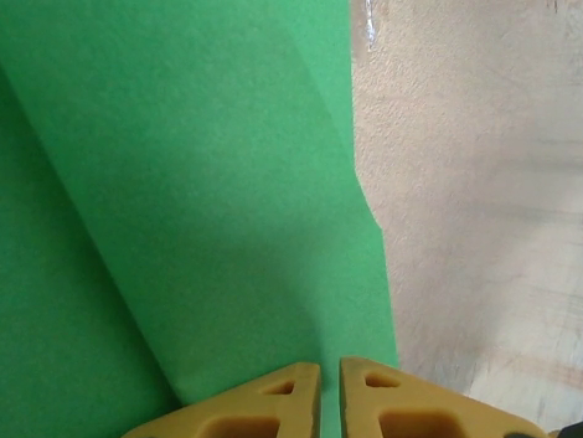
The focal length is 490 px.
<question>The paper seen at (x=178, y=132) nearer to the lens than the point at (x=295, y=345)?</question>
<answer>yes</answer>
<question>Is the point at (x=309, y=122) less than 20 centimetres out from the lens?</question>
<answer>yes</answer>
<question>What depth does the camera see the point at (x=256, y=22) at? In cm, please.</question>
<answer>around 7.1 centimetres</answer>
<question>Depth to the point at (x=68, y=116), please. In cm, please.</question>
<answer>around 5.6 centimetres</answer>
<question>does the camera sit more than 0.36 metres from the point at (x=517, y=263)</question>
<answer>no</answer>
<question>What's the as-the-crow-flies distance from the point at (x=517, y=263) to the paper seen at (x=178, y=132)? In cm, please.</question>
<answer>around 21.2 centimetres</answer>
